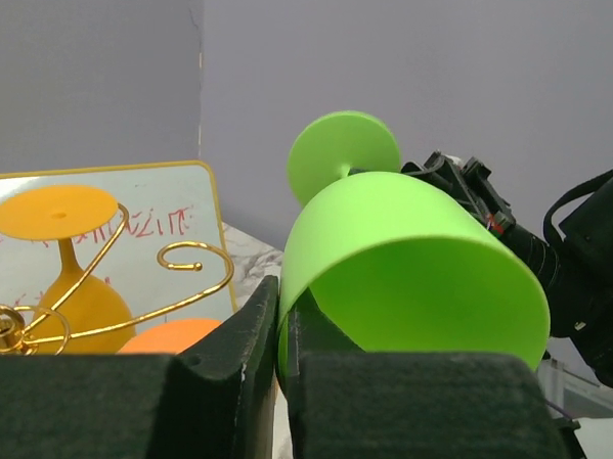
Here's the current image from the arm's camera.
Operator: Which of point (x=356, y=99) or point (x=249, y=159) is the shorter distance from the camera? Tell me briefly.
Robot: Looks like point (x=356, y=99).
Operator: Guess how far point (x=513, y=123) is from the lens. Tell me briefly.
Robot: Roughly 22.7 inches from the viewpoint.
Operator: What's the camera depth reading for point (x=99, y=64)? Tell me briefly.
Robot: Somewhere near 25.0 inches.
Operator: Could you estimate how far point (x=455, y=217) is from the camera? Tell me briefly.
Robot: 4.7 inches from the camera.
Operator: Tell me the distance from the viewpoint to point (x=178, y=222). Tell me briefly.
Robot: Somewhere near 22.8 inches.
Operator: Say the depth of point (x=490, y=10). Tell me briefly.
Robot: It's about 21.0 inches away.
